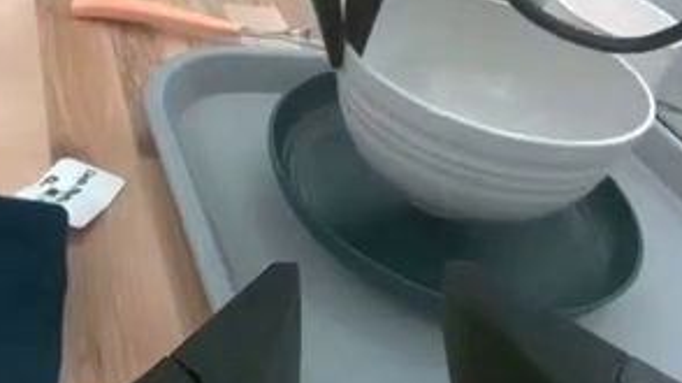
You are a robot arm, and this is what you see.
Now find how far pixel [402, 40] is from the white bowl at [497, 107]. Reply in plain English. Between the white bowl at [497, 107] and pixel [402, 40], the distance is 62mm.
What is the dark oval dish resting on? A grey tray
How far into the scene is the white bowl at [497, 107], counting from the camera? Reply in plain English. The z-distance from the camera to the white bowl at [497, 107] is 409mm.
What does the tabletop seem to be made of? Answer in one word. Wood
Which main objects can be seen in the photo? White bowls, dark oval dish, grey tray, orange-handled utensil, white label
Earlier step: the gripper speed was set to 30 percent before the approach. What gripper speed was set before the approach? The gripper speed was set to 30 percent.
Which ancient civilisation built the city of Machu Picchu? Machu Picchu was built by the Inca.
